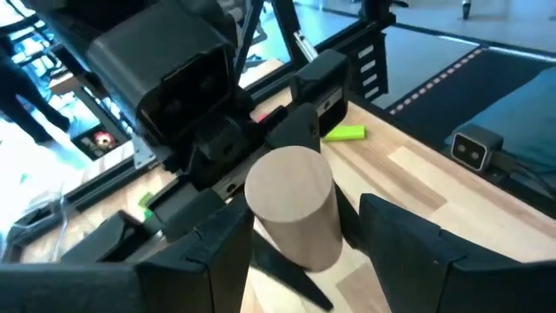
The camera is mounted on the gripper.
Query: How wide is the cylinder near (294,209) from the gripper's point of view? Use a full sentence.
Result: A gripper closing on the cylinder near (294,209) needs an opening of about 2.8cm.
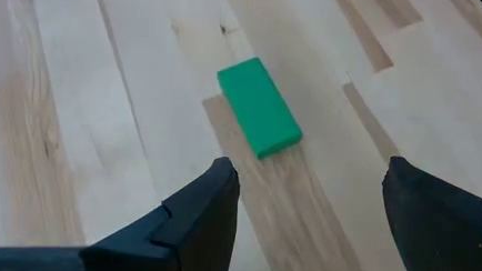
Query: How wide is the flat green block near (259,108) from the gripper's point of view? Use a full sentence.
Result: A gripper closing on the flat green block near (259,108) needs an opening of about 3.0cm.
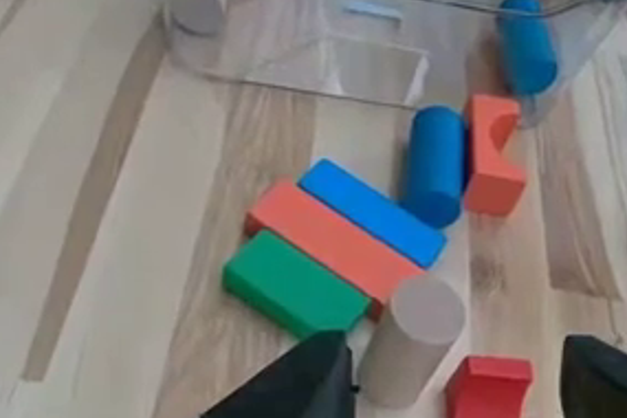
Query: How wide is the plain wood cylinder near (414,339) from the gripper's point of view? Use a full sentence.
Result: A gripper closing on the plain wood cylinder near (414,339) needs an opening of about 2.8cm.
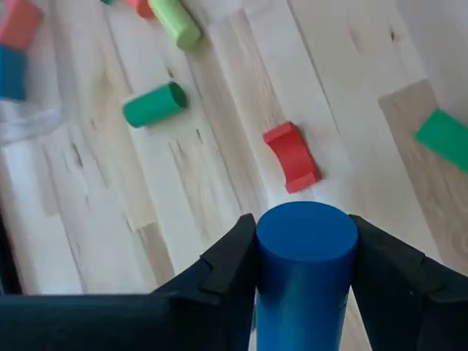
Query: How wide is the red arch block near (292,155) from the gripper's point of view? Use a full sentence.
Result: A gripper closing on the red arch block near (292,155) needs an opening of about 3.0cm.
